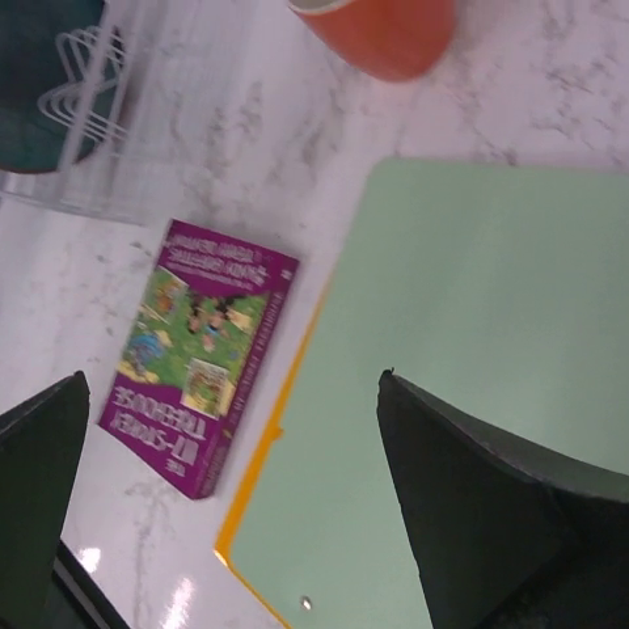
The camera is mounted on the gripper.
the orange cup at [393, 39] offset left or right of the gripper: right 0.09 m
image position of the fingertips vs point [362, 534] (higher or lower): higher
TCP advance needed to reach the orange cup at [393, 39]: 0.24 m
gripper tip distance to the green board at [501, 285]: 0.20 m
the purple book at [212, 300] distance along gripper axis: 0.19 m
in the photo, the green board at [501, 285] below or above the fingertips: above
